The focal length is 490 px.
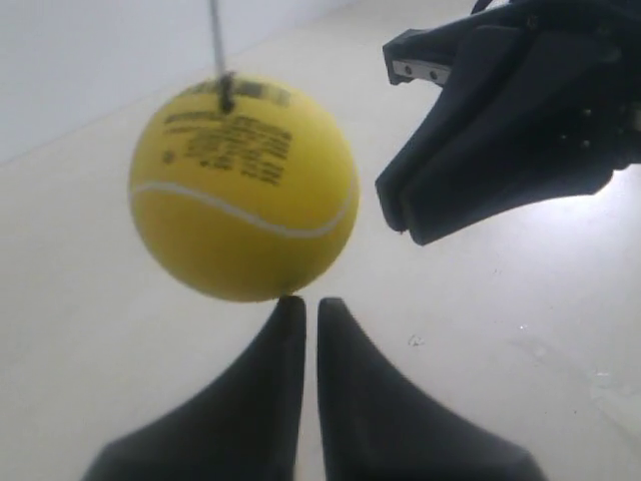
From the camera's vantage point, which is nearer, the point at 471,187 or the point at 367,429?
the point at 367,429

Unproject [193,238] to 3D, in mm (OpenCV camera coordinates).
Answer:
(-27, 5, 108)

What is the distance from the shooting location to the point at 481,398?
0.987ft

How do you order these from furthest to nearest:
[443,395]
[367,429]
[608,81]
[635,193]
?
[635,193] > [443,395] > [608,81] > [367,429]

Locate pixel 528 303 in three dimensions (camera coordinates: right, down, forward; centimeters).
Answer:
(15.1, 6.1, 35.7)

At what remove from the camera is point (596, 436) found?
283mm

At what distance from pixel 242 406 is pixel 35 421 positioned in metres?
0.289

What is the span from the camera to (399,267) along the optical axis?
0.386m

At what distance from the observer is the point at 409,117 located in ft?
1.874

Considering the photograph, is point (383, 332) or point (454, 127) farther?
point (383, 332)

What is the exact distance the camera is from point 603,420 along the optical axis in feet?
0.951

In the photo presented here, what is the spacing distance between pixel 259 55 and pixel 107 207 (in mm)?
368

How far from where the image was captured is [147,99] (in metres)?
0.606

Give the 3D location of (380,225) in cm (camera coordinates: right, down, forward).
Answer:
(5.3, 0.7, 42.4)

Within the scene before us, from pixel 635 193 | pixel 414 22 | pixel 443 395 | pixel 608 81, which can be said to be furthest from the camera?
pixel 414 22

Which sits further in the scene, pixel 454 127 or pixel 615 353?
pixel 615 353

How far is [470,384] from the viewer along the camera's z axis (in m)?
0.308

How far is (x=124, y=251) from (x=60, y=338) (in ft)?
0.284

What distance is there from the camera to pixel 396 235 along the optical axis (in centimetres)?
41.4

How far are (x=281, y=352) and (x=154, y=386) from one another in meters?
0.254

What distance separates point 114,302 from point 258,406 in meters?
0.325

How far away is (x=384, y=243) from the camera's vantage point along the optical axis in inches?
16.04

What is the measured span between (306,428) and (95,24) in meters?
0.452
